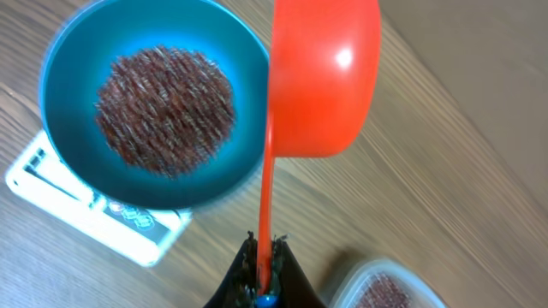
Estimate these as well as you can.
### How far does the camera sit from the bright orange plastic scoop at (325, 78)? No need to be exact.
Somewhere near 9cm.

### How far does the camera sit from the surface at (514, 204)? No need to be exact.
Somewhere near 47cm.

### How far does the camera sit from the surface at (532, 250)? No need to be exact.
Somewhere near 49cm.

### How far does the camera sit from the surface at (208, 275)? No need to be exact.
Somewhere near 31cm.

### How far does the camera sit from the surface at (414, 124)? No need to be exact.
Somewhere near 40cm.

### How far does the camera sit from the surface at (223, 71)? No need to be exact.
Somewhere near 27cm.

